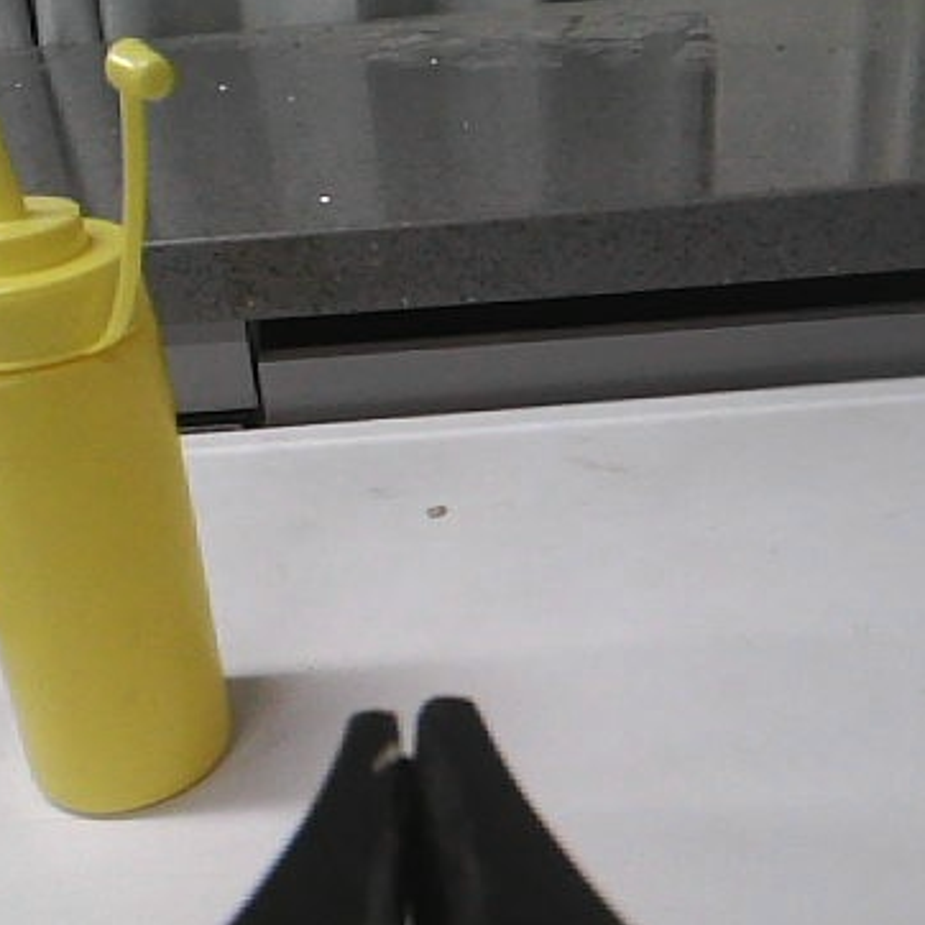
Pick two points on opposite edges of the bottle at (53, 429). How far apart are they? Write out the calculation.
Actual size ≈ 17.0 cm
Edges: (33, 197), (87, 810)
Size in the image = sqrt((87 - 33)^2 + (810 - 197)^2) = 615 px
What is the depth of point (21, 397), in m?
0.290
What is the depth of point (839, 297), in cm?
59.5
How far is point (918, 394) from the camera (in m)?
0.568
